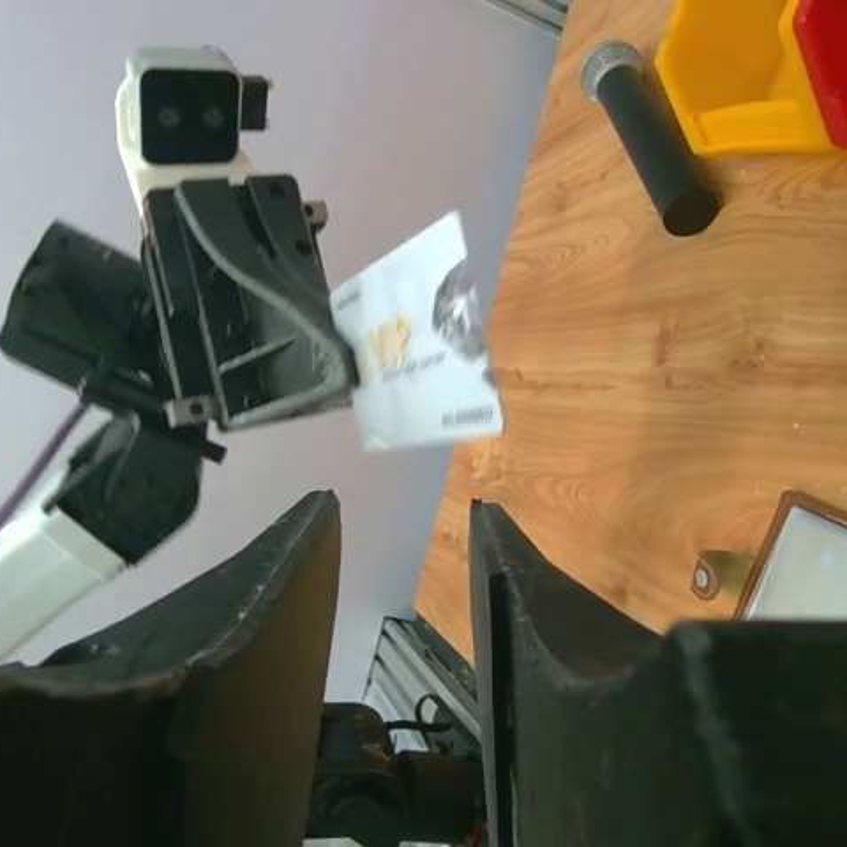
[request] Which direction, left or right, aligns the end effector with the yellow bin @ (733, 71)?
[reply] right
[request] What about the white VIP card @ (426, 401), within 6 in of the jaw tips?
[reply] yes
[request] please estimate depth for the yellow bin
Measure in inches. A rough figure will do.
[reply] 18
